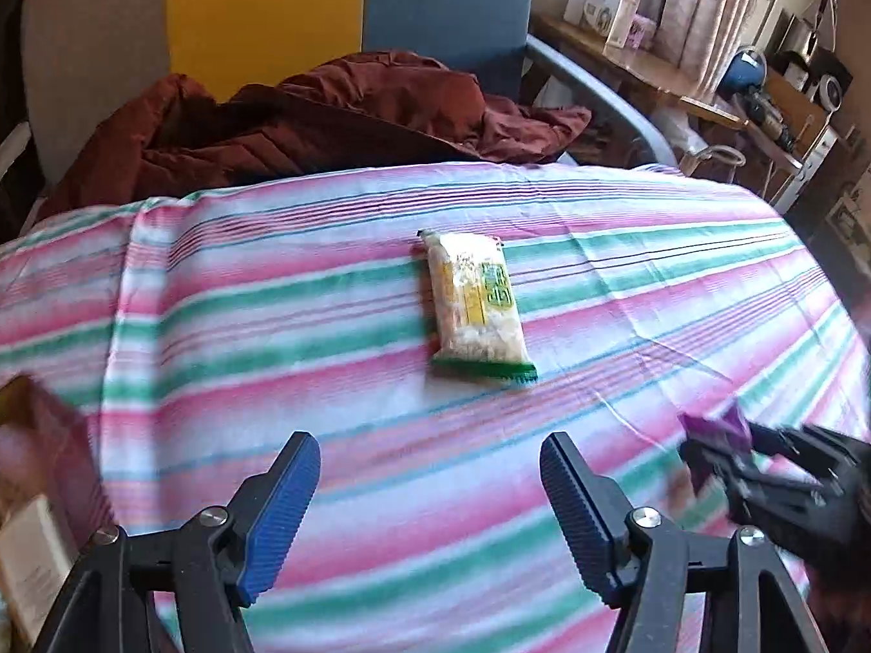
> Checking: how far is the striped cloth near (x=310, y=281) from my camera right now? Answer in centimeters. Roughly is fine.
approximately 24 cm
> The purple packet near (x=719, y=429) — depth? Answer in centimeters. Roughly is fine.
approximately 19 cm
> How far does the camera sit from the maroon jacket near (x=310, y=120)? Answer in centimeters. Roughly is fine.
approximately 35 cm
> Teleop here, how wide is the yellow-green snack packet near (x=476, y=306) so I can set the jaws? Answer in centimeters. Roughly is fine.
approximately 5 cm
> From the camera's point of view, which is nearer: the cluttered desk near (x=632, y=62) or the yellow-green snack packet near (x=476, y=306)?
the yellow-green snack packet
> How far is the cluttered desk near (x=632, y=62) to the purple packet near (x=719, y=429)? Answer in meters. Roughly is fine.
approximately 0.99 m
